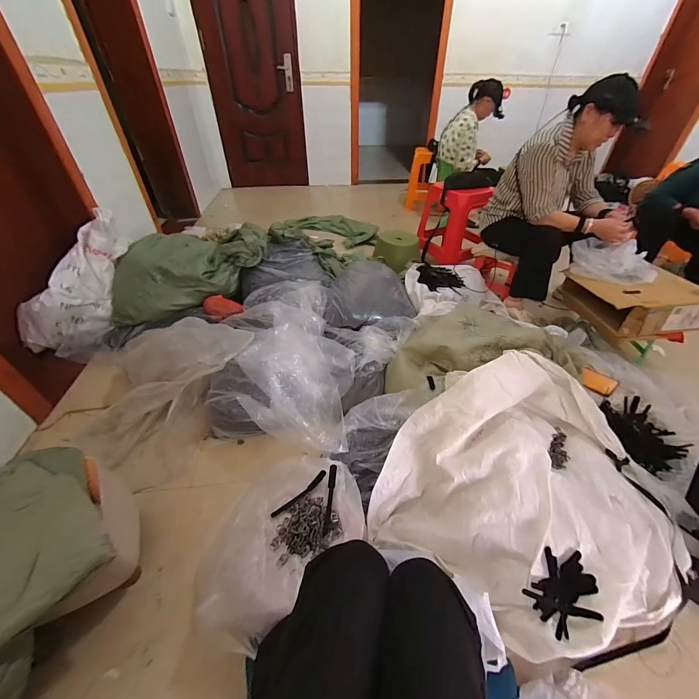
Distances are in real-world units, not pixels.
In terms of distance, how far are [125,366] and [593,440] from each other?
1.49 metres

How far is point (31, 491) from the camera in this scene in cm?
63.4

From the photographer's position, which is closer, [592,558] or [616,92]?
[592,558]

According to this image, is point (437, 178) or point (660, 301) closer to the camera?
point (660, 301)

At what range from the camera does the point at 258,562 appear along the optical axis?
634mm

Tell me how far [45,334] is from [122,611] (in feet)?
3.46

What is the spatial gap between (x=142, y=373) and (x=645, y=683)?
154.5cm

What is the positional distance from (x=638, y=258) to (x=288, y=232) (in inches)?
61.89

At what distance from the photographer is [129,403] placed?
1.04m

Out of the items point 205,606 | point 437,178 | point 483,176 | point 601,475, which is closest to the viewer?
point 205,606

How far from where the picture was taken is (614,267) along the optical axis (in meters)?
1.17

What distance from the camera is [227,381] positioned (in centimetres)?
101.6

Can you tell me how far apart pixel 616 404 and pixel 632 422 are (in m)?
0.07

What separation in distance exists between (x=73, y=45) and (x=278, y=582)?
7.335ft

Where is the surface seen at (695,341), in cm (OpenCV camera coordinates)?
(154.6, -3.8, 136.9)

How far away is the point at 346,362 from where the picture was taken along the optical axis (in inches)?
43.26

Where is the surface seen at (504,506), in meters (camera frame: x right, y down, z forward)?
(0.357, 0.361, 0.710)

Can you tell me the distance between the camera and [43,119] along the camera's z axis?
1.30 m

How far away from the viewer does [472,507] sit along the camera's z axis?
73.6cm

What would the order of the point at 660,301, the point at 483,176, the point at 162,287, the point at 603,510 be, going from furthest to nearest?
the point at 483,176
the point at 162,287
the point at 660,301
the point at 603,510

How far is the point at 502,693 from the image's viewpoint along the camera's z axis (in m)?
0.56

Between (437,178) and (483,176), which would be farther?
(437,178)

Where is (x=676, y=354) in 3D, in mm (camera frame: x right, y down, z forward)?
(1470, 24, 1378)
